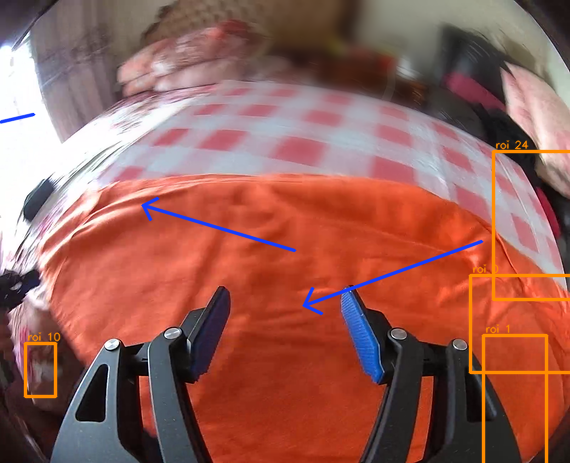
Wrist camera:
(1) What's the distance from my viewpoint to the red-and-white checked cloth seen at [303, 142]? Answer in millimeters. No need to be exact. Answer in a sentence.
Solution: Its depth is about 263 millimetres.
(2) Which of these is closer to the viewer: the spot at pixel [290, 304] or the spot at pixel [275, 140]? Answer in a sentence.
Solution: It looks like the spot at pixel [290, 304] is nearer.
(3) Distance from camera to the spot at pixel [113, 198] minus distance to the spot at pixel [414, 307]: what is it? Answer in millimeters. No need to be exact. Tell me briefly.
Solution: About 94 millimetres further away.
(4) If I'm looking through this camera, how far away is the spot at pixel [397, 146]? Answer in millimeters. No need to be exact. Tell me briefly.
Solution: Close to 259 millimetres.
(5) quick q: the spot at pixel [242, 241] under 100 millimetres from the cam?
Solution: No
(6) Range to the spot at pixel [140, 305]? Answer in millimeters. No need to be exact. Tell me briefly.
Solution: Roughly 145 millimetres.
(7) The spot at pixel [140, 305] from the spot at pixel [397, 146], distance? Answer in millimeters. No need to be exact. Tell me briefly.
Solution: Close to 347 millimetres.
